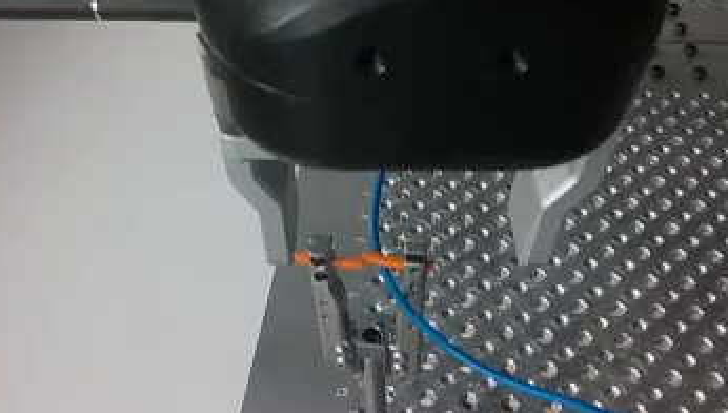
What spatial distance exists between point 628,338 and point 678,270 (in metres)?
0.057

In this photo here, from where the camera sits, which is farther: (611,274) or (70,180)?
(70,180)

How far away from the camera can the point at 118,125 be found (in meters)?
1.561

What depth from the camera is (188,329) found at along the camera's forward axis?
112.1 centimetres

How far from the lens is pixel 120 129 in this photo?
1.549m

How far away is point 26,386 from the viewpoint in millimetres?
1064

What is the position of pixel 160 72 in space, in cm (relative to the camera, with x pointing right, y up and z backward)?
(-53.5, 35.2, -169.2)

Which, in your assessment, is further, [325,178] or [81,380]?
[81,380]

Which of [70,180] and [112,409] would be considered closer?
[112,409]

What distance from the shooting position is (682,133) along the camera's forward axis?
0.438 m

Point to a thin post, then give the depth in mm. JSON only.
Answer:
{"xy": [375, 409], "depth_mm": 235}

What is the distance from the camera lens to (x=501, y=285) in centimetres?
36.0

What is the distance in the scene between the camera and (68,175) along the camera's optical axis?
1.451 meters

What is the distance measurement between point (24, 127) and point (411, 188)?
4.793ft

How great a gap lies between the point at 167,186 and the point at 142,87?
1.272 ft

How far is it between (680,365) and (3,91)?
5.861 feet

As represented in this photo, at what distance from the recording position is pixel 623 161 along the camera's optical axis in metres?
0.427

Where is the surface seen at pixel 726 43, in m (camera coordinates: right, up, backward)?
(0.285, 0.128, -0.508)
